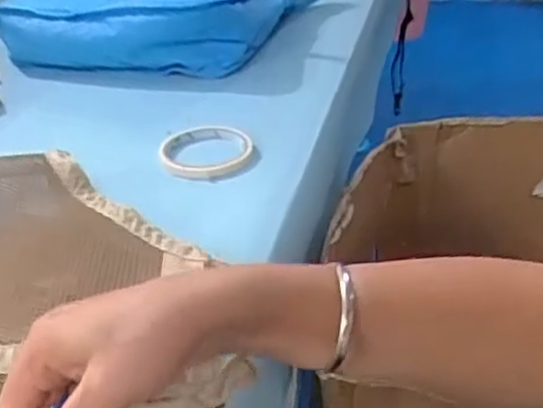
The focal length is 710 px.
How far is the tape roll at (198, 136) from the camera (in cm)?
69.2
